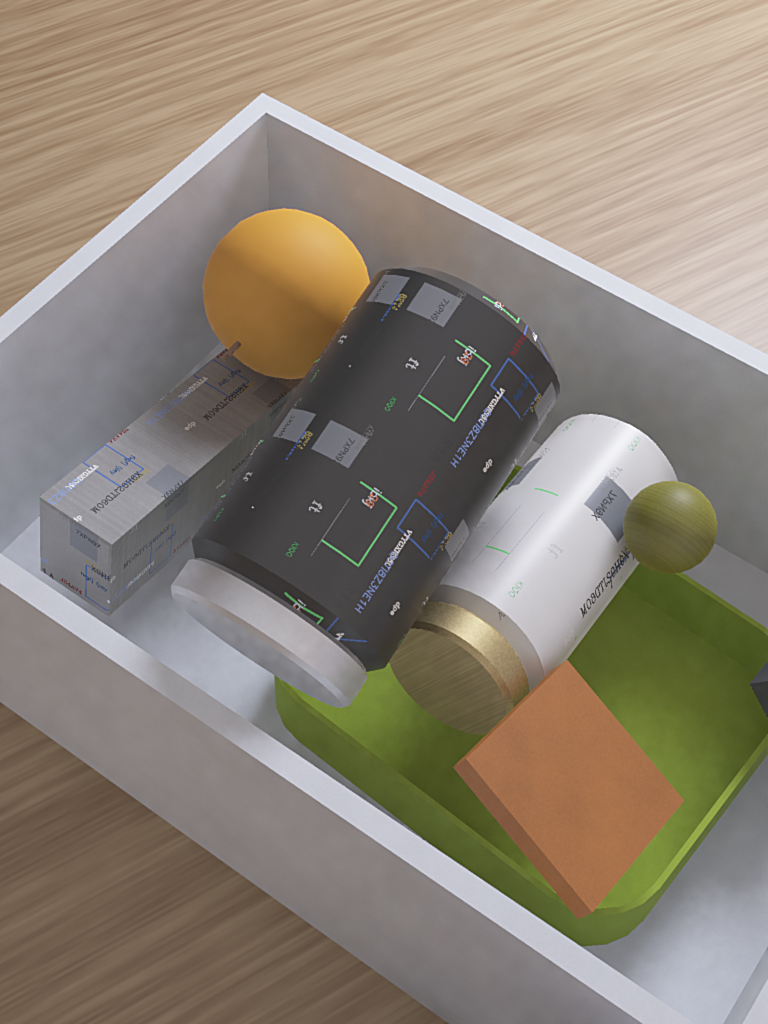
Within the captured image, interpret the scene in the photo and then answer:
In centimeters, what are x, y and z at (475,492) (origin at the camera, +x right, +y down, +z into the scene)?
(3.2, -0.7, 53.7)

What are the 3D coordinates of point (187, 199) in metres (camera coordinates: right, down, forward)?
(-0.085, -0.135, 0.666)

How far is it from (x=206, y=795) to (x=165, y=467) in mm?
133

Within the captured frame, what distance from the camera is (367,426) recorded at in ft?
1.708

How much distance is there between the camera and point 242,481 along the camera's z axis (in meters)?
0.533

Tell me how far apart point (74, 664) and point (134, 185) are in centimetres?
35.7

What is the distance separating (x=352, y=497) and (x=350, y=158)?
0.217 m

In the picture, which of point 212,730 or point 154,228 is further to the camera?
point 154,228

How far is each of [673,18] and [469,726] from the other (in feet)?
1.737

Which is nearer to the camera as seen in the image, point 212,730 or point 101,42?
point 212,730

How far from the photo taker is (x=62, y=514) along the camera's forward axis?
590mm

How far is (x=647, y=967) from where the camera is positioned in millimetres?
589

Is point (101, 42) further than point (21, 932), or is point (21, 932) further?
point (101, 42)

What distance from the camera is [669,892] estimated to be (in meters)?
0.607

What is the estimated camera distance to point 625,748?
0.558 meters

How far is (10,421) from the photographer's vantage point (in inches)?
25.08

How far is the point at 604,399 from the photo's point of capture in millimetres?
679
